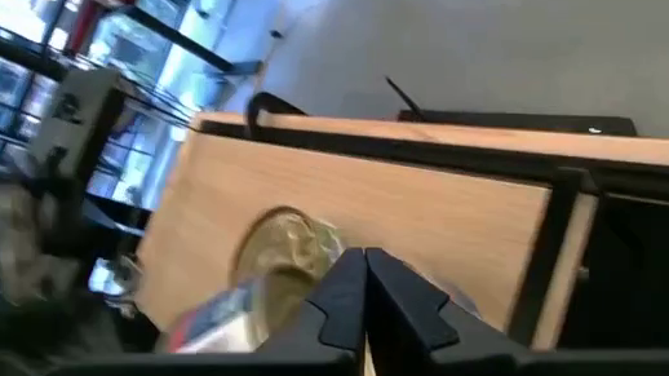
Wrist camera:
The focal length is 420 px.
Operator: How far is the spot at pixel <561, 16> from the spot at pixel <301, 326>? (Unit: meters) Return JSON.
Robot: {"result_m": 1.502}
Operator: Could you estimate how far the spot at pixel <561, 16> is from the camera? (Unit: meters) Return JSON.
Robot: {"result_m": 1.280}
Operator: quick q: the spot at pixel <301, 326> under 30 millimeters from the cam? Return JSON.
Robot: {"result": false}
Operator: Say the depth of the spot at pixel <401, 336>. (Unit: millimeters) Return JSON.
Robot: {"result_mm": 71}
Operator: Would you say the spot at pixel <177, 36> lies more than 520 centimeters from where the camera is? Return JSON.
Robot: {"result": false}
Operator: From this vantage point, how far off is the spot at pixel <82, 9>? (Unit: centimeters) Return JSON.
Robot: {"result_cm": 232.3}
